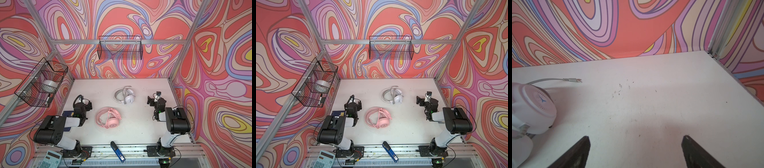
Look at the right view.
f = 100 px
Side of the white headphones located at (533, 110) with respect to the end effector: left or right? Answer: To reach the white headphones located at (533, 110), the hand has to go left.
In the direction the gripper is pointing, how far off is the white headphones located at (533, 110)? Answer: In the gripper's forward direction, the gap from the tips to the white headphones located at (533, 110) measures 6.6 cm.
